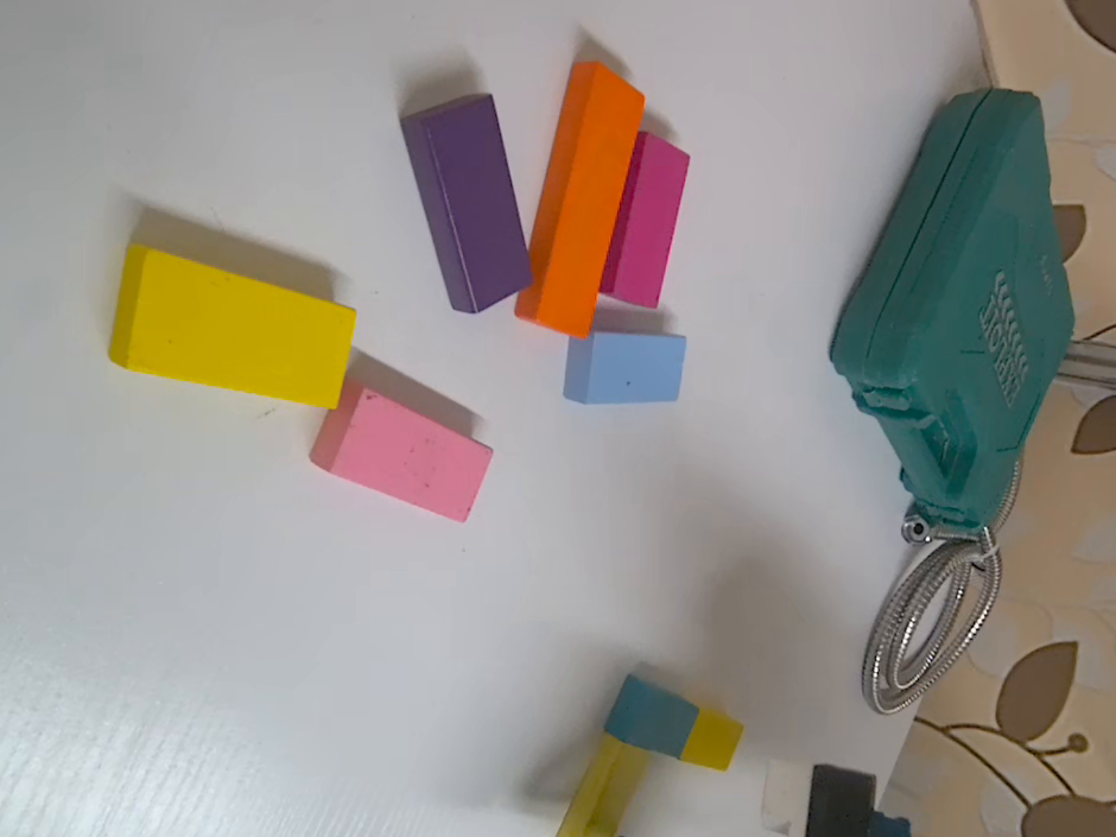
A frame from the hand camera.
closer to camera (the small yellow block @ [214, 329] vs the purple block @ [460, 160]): The small yellow block.
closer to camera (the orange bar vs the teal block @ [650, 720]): The orange bar.
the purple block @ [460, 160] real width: 3.1 cm.
